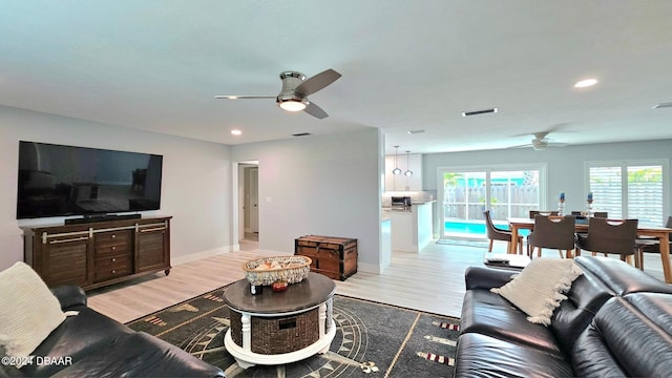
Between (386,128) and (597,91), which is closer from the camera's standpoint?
(597,91)

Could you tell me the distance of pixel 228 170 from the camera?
627 centimetres

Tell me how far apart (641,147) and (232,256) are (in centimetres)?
890

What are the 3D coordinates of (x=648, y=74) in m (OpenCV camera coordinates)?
(2.68, -0.99, 2.43)

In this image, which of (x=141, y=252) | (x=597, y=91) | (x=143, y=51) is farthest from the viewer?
(x=141, y=252)

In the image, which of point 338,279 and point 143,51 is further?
point 338,279

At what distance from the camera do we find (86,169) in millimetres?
3920

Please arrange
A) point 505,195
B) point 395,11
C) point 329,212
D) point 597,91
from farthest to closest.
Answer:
point 505,195 > point 329,212 > point 597,91 > point 395,11

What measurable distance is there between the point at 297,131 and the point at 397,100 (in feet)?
7.19

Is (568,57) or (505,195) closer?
(568,57)

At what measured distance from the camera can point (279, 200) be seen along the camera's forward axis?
5.70m

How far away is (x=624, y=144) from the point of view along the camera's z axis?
6152 mm

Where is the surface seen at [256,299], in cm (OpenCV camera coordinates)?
(-64, 89, 227)

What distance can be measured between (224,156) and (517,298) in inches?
225

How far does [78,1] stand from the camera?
1.49 meters

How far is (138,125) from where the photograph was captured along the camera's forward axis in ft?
14.3

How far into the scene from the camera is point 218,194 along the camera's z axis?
6.00m

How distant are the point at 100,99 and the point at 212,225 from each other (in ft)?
10.7

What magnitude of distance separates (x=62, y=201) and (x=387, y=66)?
440 cm

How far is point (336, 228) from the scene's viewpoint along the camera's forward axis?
16.5 ft

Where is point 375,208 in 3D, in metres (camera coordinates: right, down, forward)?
(0.65, 0.32, 4.64)

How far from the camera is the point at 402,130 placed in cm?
482

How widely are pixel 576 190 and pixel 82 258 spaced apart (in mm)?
9299
